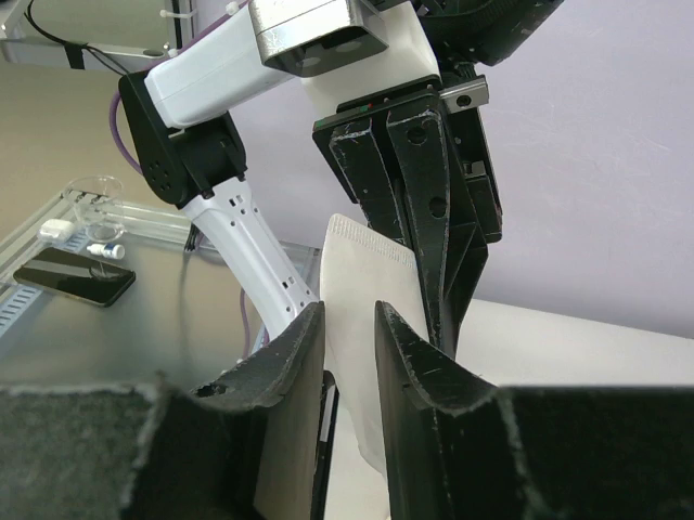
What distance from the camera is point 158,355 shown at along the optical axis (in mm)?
591

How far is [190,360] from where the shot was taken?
0.595 m

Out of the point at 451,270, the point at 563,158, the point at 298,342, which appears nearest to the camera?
the point at 298,342

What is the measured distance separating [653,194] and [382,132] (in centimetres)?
67.0

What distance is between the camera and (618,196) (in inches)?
26.61

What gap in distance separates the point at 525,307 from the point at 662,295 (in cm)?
24.5

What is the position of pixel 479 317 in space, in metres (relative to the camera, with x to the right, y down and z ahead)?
(0.227, 0.098, 0.752)

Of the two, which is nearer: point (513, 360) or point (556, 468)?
point (556, 468)

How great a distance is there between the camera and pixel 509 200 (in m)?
0.705

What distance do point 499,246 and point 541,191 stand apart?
0.125m

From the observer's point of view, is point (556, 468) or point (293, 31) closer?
point (556, 468)

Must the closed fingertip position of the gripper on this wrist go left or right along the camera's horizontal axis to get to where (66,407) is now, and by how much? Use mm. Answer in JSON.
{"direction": "left", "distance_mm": 21}

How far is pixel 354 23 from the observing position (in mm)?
147

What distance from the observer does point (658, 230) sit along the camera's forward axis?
2.315 ft

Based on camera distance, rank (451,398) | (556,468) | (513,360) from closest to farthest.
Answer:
(556,468)
(451,398)
(513,360)

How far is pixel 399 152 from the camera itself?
182 mm

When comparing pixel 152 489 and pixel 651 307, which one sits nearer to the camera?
pixel 152 489

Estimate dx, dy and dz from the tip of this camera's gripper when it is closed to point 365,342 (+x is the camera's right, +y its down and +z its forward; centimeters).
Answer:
(0.7, 1.5, 1.8)

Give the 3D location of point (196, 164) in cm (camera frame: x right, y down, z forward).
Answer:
(-15.2, -9.7, 41.5)

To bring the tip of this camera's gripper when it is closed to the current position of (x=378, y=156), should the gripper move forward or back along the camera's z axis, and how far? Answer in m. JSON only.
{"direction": "forward", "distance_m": 0.036}

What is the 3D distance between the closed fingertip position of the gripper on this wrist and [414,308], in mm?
51

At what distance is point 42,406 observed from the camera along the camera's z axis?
0.033 meters

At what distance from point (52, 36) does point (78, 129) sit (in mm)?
413

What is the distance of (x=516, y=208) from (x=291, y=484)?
2.352 ft

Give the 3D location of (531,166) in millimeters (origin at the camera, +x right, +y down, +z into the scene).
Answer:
(282, -151, 661)

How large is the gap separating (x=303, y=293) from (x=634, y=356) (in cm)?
62.7

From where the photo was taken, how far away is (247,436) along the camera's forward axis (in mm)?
45
